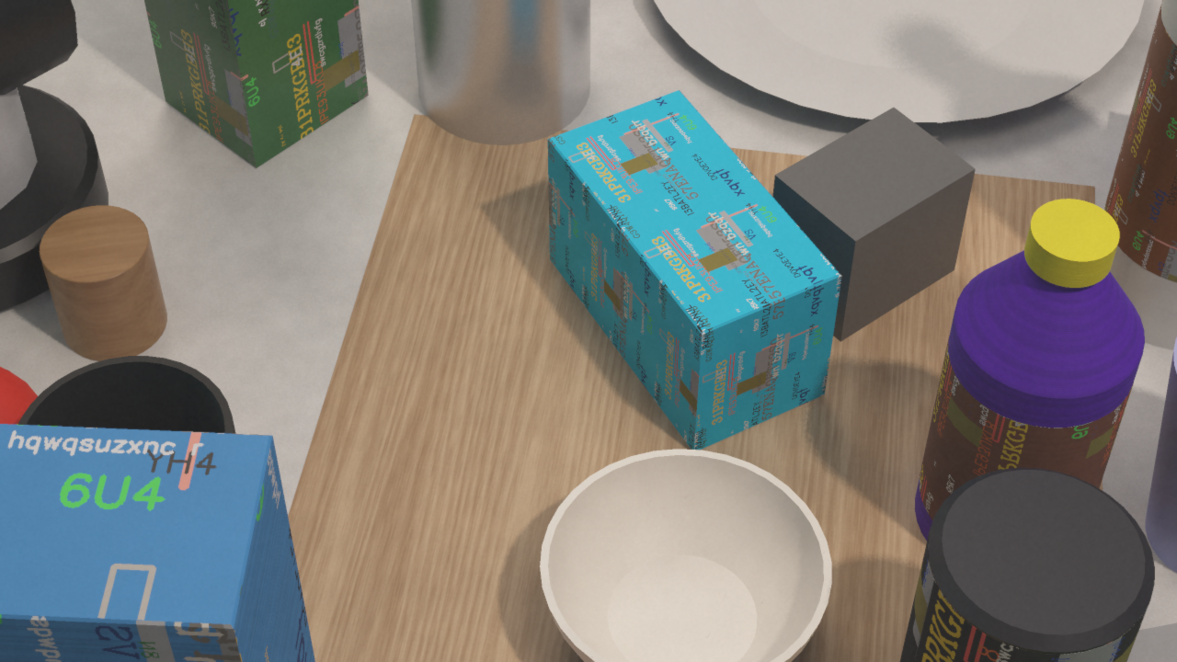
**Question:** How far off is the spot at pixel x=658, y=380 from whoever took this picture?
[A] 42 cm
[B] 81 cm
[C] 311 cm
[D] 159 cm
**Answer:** B

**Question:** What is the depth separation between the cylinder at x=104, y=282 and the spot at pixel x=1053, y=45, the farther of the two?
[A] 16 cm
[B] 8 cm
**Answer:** A

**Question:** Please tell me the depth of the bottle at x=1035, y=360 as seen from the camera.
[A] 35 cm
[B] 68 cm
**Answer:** B

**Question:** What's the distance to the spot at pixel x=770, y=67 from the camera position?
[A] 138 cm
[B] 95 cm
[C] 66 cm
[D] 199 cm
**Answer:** B

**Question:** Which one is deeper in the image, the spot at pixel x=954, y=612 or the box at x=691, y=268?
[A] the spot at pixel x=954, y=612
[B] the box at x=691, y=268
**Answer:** B

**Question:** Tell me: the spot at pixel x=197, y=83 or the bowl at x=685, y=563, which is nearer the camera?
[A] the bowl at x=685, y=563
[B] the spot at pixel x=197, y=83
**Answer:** A

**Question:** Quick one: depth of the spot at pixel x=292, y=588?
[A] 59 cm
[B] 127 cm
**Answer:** A

